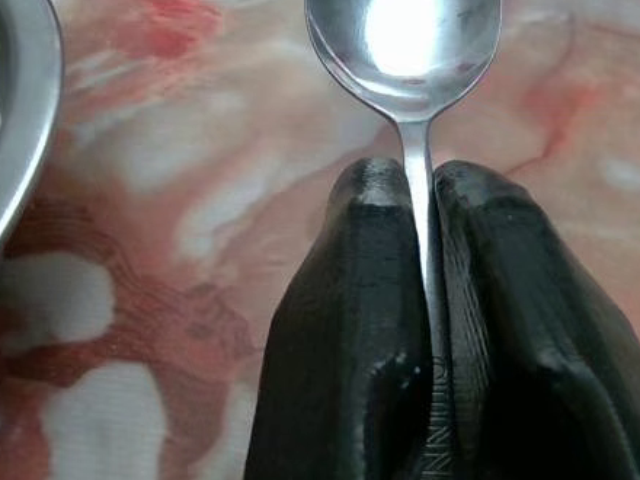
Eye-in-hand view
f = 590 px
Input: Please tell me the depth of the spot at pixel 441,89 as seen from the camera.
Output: around 123 millimeters
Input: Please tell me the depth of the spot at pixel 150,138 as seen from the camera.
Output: around 146 millimeters
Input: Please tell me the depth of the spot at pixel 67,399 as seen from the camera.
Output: around 107 millimeters
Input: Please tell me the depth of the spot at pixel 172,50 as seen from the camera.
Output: around 165 millimeters
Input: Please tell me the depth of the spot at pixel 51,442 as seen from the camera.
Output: around 102 millimeters
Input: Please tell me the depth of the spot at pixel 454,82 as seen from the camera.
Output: around 123 millimeters
